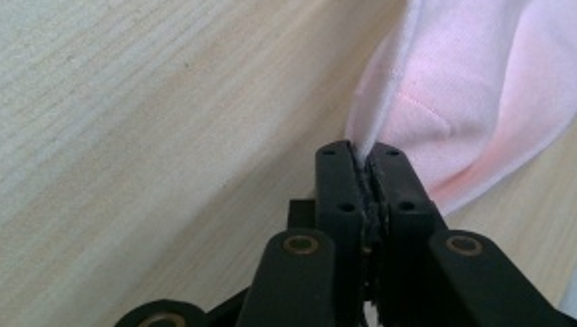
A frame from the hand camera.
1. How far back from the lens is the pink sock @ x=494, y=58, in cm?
roughly 12.2 cm
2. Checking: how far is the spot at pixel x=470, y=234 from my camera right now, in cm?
roughly 7.3 cm
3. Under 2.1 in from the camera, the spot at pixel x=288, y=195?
no
